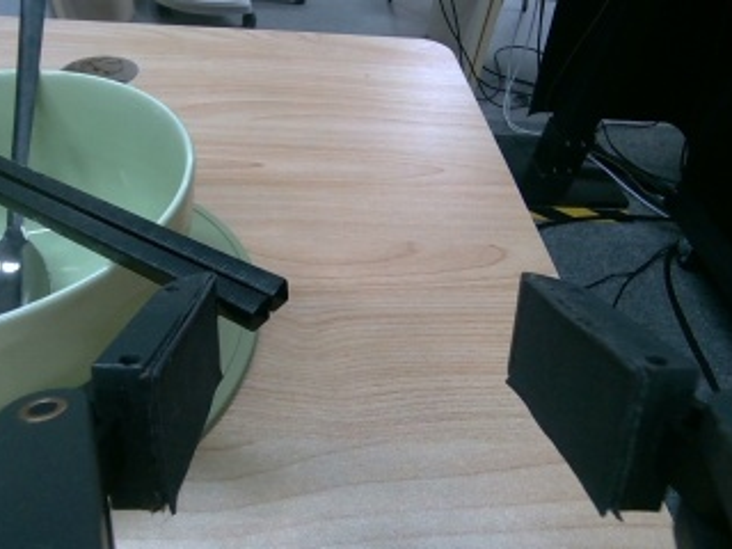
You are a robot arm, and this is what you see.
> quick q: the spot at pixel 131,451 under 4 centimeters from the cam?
no
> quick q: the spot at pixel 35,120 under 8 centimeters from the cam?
no
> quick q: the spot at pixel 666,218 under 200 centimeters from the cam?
yes
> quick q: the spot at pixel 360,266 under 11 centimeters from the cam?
no
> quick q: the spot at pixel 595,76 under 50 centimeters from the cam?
no
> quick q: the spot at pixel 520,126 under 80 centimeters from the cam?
no
